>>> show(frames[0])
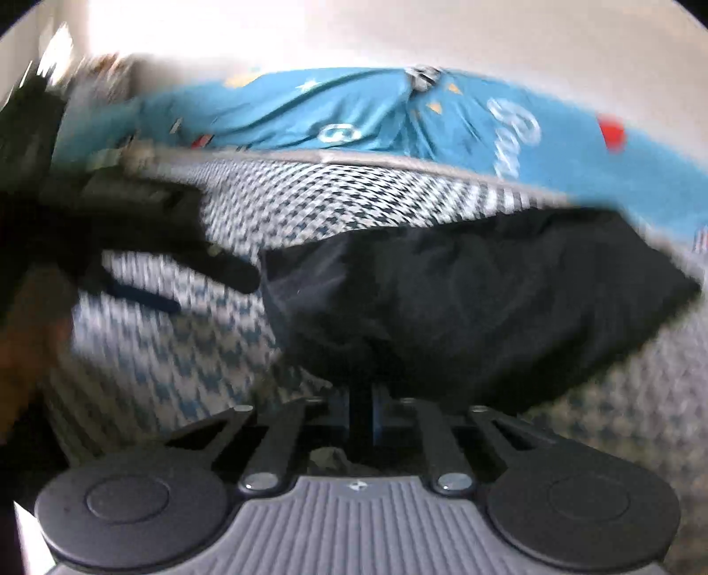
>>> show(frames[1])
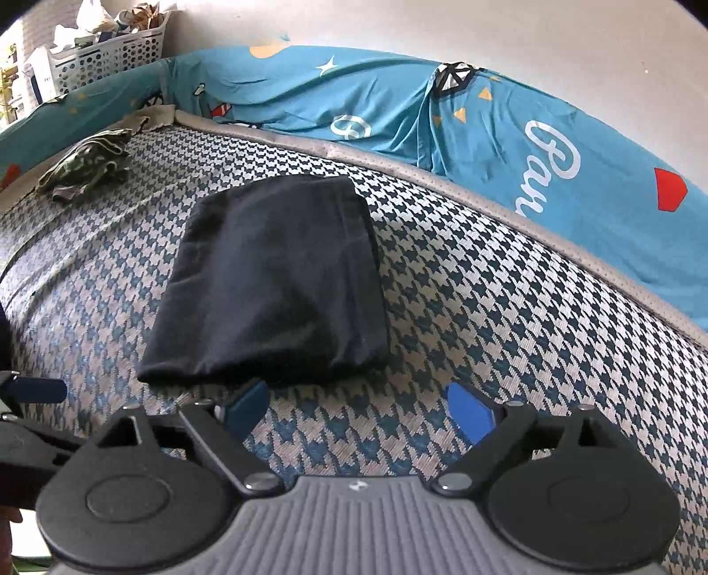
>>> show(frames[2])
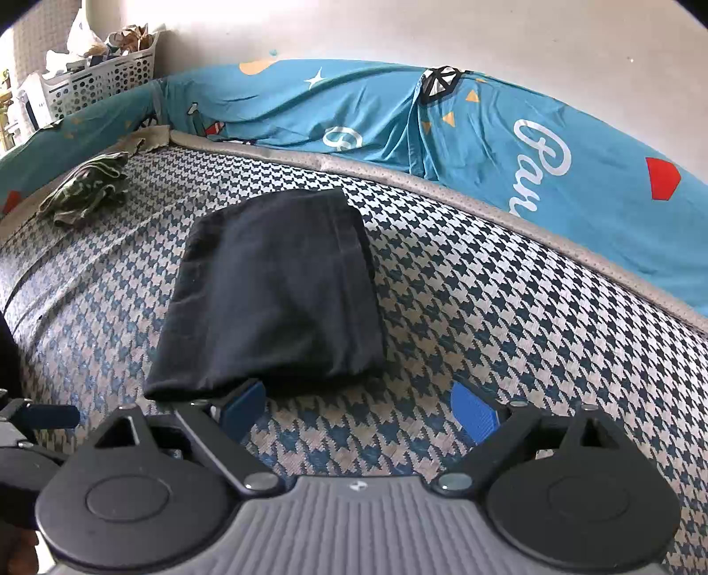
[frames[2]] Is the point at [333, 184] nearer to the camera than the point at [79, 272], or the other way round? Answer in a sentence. I'd say the point at [79, 272].
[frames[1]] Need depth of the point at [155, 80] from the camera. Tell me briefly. Close to 21.5 inches.
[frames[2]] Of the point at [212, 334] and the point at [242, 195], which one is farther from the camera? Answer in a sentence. The point at [242, 195] is the more distant one.
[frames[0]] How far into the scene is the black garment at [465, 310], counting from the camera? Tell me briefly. Maybe 9.3 inches.
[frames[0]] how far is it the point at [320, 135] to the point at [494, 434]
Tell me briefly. Estimated: 21.9 inches.
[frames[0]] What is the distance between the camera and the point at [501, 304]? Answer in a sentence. It's about 9.3 inches away.
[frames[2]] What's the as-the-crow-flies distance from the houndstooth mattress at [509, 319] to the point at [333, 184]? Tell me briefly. Around 11.5 inches.
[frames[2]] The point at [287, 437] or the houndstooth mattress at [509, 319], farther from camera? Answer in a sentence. The houndstooth mattress at [509, 319], it's more distant.
